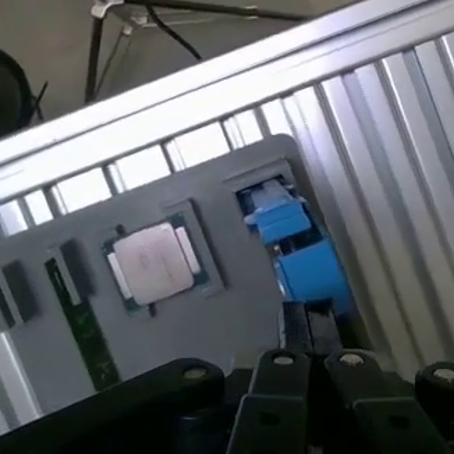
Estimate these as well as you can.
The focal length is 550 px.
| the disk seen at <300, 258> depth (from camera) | 186mm |
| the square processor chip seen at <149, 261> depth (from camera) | 322mm |
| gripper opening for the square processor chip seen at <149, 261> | 50mm |
